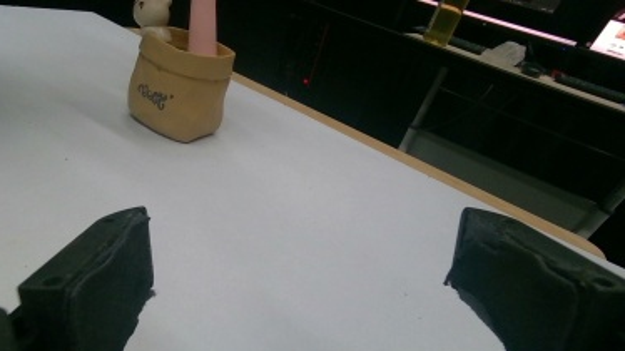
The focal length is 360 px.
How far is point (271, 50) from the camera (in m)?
1.732
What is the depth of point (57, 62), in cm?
39.2
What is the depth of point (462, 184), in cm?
47.0
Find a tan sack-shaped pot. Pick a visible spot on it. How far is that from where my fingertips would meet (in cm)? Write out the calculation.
Where the fingertips would meet: at (298, 221), depth ≈ 11.2 cm
Tan sack-shaped pot: at (177, 87), depth ≈ 28.9 cm
Forward = object depth − fingertip depth = 28.9 − 11.2 = 17.7 cm
Right of the fingertips ≈ -8.2 cm
Down from the fingertips ≈ -9.6 cm
Total distance = √(forward² + right² + down²) = √(17.7² + (-8.2)² + (-9.6)²) = 21.7 cm
